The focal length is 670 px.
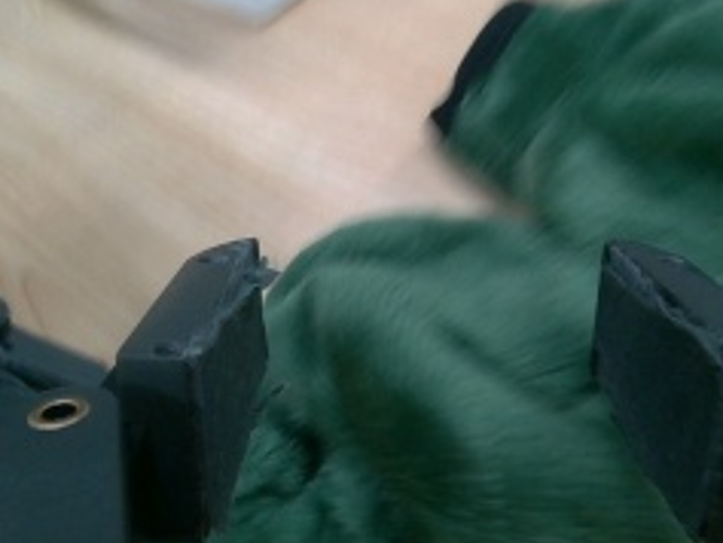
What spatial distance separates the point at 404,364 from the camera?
137mm

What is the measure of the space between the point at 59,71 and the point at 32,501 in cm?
31.6

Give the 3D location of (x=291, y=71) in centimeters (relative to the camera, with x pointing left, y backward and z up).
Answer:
(2.9, -26.9, 8.2)

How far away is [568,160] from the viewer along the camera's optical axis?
0.575 ft

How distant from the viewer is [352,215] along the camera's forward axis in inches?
8.40

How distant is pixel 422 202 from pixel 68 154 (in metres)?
0.161

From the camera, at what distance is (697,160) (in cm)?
15.8

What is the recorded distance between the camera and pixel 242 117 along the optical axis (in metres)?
0.261

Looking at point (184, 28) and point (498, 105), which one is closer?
point (498, 105)

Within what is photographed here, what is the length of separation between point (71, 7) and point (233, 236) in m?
0.229

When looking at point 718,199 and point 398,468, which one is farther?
point 718,199

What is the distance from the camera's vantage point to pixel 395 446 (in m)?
0.137

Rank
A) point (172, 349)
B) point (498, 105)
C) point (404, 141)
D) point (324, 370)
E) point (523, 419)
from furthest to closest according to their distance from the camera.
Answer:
point (404, 141), point (498, 105), point (324, 370), point (523, 419), point (172, 349)

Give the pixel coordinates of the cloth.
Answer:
(584, 391)

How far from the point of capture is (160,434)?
0.070 m

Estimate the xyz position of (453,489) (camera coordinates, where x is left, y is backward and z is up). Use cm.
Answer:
(-1.8, -12.8, -4.2)

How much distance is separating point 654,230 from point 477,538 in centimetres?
8.4

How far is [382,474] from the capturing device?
0.469ft
